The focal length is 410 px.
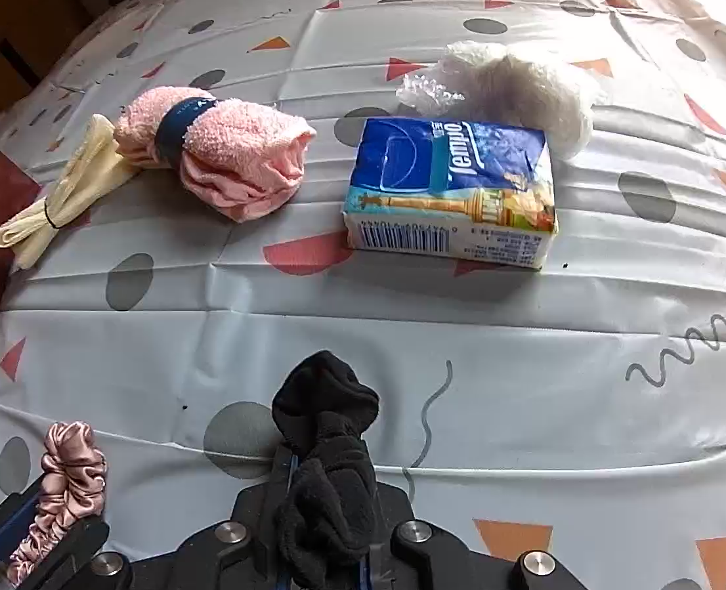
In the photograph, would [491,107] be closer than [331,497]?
No

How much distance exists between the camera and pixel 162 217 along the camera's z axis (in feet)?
0.599

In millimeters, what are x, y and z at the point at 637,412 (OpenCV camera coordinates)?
(93, 35, 108)

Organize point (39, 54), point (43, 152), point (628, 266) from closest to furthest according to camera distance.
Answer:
point (628, 266) → point (43, 152) → point (39, 54)

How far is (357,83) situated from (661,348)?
19.8 centimetres

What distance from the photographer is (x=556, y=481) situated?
10.4cm

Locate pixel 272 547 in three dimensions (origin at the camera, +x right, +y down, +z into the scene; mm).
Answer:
(-18, 51, 69)

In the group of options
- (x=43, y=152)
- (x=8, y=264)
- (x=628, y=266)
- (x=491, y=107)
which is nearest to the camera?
(x=628, y=266)

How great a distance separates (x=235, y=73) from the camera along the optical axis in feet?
0.804

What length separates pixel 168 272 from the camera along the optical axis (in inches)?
6.48

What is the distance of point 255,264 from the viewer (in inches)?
6.24

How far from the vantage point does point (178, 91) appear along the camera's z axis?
0.585ft

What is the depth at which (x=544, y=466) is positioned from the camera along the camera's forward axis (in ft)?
0.350

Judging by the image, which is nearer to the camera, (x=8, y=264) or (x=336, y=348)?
(x=336, y=348)

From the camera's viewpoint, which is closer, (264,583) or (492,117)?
(264,583)

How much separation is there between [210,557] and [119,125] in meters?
0.214

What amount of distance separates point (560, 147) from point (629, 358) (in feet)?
0.274

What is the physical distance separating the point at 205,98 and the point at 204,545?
0.192m

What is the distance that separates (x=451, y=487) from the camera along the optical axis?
0.109 m

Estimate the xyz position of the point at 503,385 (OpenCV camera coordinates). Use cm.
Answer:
(4.5, 2.8, 12.1)

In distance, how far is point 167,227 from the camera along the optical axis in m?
0.178

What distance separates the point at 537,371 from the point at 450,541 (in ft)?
0.223

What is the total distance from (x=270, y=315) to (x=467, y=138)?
99 millimetres
